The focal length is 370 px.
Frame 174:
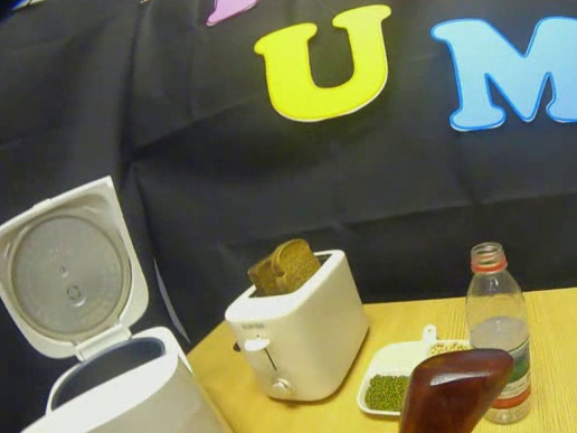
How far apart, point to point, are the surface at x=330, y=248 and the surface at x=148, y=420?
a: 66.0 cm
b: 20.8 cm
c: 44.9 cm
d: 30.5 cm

a

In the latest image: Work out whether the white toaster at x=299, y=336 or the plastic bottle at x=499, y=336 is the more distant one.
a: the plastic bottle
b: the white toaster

b

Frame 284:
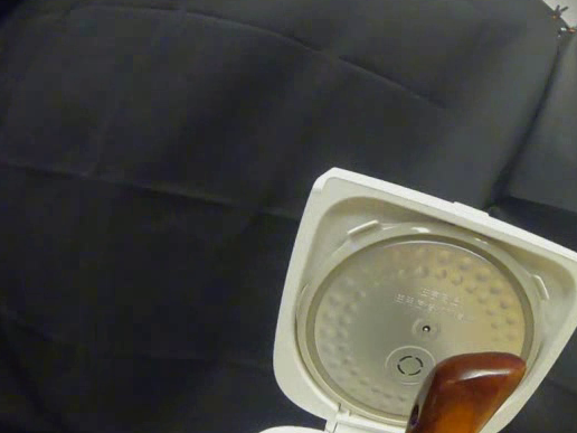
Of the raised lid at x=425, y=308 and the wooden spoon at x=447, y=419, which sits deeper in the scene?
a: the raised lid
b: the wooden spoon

a

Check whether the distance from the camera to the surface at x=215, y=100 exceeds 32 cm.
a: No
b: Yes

b

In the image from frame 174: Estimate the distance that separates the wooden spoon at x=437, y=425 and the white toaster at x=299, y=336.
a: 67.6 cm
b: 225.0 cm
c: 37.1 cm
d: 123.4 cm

c

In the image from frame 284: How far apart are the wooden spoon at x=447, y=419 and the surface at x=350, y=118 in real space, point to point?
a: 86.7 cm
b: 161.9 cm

a

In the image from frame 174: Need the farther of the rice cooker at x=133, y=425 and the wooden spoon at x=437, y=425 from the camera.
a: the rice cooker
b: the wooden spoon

a

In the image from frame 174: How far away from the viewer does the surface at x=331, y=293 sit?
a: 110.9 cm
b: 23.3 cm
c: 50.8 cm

c

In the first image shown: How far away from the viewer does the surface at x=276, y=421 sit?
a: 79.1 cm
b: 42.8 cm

b

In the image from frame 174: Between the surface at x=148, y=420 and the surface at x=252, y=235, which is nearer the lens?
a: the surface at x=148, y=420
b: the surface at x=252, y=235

a

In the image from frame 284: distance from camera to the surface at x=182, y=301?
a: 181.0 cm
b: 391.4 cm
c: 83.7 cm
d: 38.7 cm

c

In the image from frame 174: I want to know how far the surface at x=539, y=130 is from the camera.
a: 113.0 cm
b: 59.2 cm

b

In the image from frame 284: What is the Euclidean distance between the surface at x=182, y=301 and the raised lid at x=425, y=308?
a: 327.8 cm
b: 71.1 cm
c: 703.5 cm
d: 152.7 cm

b

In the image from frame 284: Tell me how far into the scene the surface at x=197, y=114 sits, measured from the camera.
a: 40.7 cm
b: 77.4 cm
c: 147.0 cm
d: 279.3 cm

b

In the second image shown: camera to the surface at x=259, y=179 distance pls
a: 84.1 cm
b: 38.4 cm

a

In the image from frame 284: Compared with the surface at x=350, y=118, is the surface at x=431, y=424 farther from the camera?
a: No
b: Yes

a

